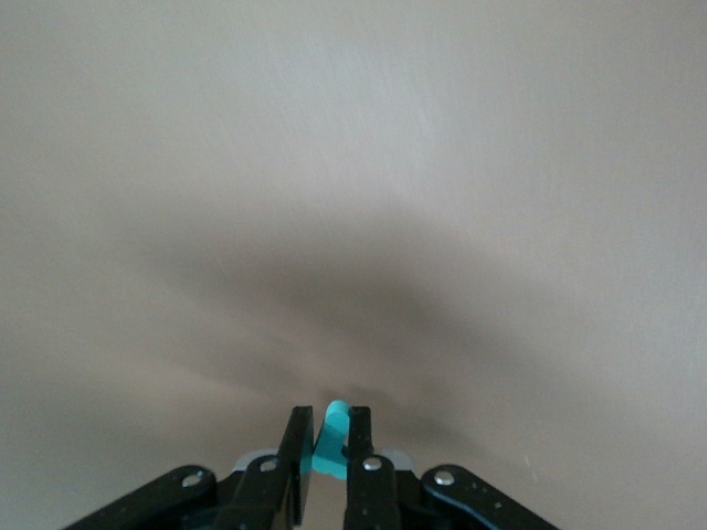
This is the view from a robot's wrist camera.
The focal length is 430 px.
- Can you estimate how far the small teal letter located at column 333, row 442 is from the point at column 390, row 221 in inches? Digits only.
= 3.5
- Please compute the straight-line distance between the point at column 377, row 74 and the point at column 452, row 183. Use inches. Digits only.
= 2.1
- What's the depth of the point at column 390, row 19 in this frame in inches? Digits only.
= 6.5
